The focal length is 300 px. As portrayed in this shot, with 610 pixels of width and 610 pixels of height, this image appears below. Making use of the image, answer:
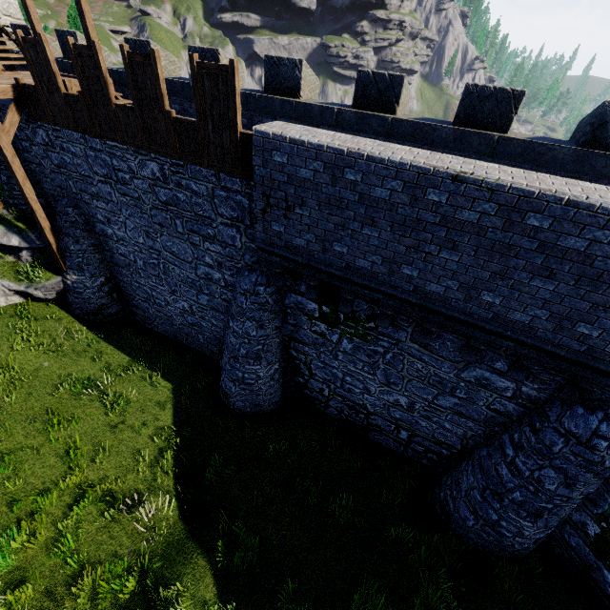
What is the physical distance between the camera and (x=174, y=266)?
34.9 feet

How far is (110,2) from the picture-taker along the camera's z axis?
7075 cm

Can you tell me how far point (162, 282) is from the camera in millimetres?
11586

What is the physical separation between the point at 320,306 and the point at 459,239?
403cm

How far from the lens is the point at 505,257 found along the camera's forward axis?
16.8 feet

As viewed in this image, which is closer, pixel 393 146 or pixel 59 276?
pixel 393 146

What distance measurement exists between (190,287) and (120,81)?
8507 millimetres

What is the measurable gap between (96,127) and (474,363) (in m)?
11.8

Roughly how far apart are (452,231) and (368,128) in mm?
5098

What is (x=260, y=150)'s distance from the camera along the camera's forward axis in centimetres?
617

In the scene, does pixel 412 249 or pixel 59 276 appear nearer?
pixel 412 249

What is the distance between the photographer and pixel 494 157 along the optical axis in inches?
306

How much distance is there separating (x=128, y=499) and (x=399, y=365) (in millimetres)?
7520

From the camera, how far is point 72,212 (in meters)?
11.3

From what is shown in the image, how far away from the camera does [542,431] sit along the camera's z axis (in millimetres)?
6516

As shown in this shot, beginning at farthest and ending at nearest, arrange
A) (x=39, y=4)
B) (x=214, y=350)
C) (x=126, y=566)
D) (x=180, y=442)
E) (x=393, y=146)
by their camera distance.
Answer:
(x=39, y=4) → (x=214, y=350) → (x=180, y=442) → (x=126, y=566) → (x=393, y=146)

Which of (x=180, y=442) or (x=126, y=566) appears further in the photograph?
(x=180, y=442)

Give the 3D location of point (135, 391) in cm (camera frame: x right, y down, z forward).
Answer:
(-604, 308, 1088)

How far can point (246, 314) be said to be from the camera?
8914 mm

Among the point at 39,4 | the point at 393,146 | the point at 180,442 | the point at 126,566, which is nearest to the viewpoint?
the point at 393,146

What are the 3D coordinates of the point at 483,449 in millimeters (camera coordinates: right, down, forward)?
(4623, 3736, 7891)

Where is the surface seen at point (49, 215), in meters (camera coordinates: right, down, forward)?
(-10.35, -3.60, 12.34)

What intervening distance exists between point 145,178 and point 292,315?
585cm
